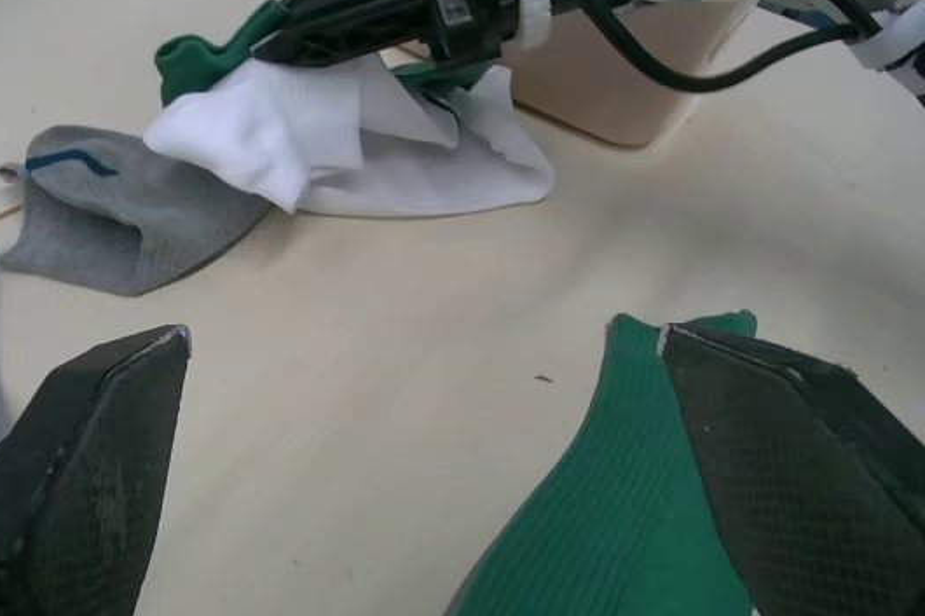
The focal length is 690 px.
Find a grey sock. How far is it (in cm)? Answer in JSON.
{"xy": [124, 219], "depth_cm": 26.6}
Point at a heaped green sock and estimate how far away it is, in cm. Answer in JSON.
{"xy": [608, 595], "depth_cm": 20.9}
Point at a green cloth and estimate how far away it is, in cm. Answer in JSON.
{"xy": [194, 63], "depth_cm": 28.5}
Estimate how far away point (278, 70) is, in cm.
28.4
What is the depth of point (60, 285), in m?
0.284
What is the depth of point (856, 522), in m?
0.063
